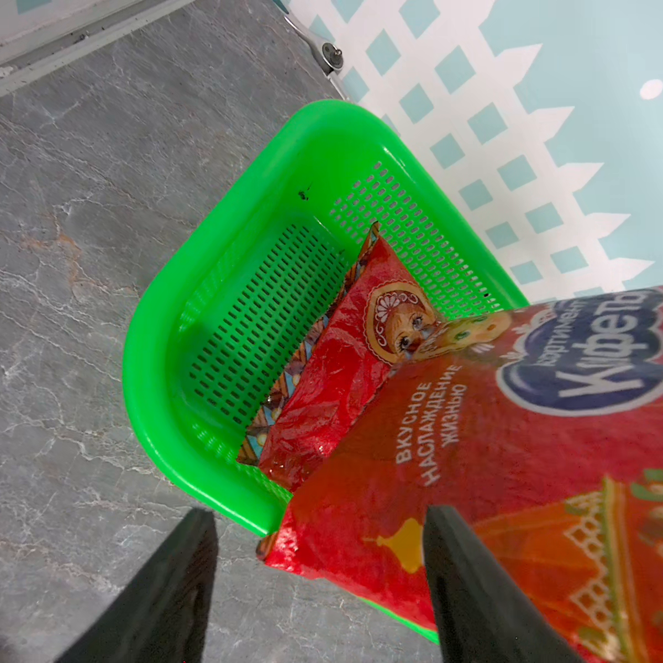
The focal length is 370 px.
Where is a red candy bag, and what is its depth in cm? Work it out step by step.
Pixel: (384, 316)
Edges: (292, 490), (406, 269)
Apparent span = sqrt((406 - 292)**2 + (490 - 269)**2) = 249 px
Physical span ~ 19.7 cm
Distance = focal length * physical span / apparent span = 370 * 19.7 / 249 = 29.3 cm
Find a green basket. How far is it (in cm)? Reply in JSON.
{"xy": [230, 307], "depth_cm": 29.6}
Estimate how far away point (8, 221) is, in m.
0.232
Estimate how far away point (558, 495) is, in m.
0.122
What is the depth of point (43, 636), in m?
0.207
